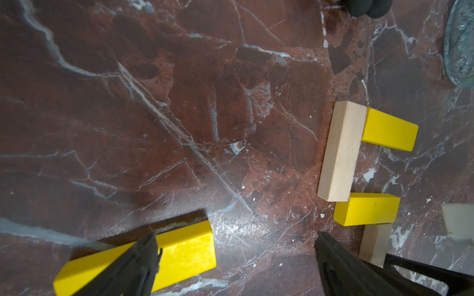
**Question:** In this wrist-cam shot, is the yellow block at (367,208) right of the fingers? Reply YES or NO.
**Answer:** YES

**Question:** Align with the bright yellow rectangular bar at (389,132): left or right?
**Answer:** right

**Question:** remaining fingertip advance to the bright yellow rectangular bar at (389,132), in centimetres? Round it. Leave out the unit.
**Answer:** 10

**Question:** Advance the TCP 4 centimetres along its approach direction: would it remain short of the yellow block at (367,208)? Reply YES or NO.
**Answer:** YES

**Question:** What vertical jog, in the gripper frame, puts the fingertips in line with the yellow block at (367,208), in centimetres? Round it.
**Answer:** down 5

